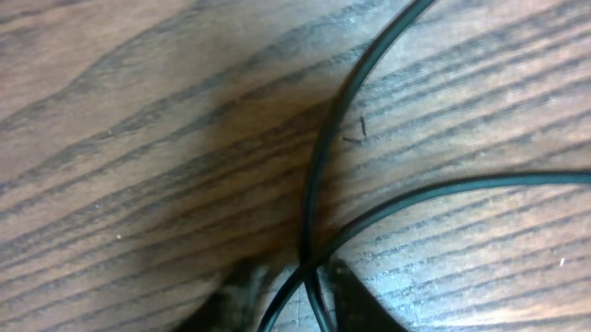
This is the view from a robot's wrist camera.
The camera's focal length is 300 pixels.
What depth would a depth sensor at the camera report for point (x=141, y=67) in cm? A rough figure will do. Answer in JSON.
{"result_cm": 9}

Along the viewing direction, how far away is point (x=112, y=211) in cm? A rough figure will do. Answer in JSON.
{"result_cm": 10}

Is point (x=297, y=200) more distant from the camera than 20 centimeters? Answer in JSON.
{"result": false}

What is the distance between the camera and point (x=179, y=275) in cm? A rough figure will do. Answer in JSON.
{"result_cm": 10}

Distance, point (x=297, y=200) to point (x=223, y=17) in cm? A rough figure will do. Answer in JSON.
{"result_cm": 6}

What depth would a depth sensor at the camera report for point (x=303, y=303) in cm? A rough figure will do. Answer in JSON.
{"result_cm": 10}

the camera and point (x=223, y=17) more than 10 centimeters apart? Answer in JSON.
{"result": false}

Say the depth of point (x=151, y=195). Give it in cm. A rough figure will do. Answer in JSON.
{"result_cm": 9}

